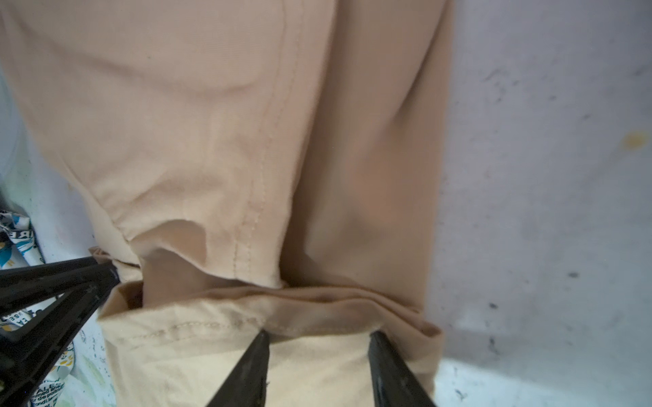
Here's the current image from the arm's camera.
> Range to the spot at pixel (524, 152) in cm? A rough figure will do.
It's roughly 7 centimetres from the lens.
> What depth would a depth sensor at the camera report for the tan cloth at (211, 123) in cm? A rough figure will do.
The depth is 9 centimetres.
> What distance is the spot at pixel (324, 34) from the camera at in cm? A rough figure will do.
7 centimetres.
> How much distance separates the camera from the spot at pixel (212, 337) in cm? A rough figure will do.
The spot at pixel (212, 337) sits about 11 centimetres away.
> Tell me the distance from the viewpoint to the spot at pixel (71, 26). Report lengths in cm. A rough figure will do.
11 centimetres.
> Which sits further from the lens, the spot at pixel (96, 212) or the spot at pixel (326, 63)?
The spot at pixel (96, 212) is further.
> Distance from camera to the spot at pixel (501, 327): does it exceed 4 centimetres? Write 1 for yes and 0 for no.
1
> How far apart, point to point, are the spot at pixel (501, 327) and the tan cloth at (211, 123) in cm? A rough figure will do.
roughly 13 centimetres
